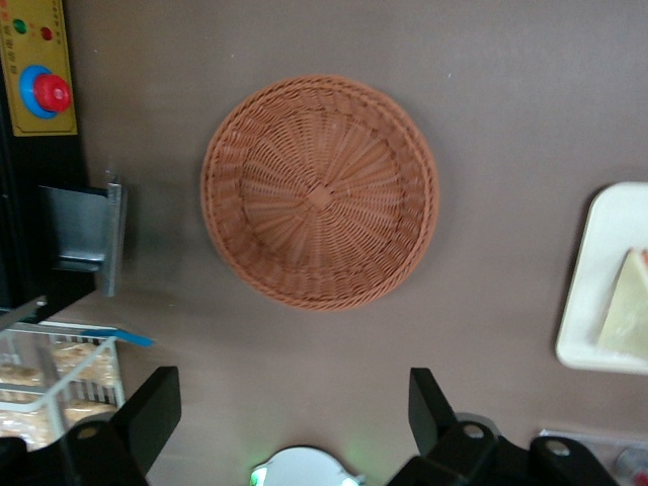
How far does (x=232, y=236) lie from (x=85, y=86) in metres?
0.279

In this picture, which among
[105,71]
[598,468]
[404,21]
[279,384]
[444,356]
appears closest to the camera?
[598,468]

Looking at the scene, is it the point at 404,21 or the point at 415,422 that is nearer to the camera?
the point at 415,422

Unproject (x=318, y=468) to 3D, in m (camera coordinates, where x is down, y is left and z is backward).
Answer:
(0.365, 0.014, -0.648)

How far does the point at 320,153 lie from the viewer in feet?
1.637

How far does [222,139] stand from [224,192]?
2.84 inches

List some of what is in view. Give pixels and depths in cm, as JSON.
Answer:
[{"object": "bare basket", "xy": [319, 190], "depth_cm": 51.4}]

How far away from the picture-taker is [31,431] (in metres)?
0.603

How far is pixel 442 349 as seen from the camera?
1.936 feet

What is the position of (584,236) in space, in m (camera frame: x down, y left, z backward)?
(-0.015, -0.332, -0.502)

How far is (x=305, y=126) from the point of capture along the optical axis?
1.610ft

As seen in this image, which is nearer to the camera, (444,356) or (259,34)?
(259,34)

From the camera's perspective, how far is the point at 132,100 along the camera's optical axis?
20.47 inches

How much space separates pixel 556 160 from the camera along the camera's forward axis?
1.581ft

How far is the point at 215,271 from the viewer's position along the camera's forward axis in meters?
0.592

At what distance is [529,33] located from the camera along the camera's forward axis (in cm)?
44.1

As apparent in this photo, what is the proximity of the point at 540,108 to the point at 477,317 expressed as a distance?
0.942 ft

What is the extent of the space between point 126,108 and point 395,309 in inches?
18.33
